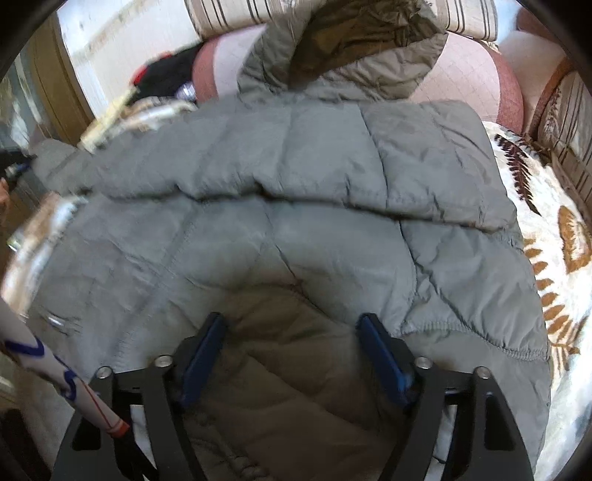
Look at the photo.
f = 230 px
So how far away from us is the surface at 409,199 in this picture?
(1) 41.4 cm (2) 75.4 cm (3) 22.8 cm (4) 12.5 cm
4

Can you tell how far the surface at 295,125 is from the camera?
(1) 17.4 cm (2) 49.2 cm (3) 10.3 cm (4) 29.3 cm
1

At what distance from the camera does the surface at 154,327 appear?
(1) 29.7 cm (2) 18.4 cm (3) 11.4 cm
3

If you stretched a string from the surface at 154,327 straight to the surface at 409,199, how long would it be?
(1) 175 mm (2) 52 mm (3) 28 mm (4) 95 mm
1

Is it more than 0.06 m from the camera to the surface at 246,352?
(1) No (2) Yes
2

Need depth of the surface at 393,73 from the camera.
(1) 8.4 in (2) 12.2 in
1

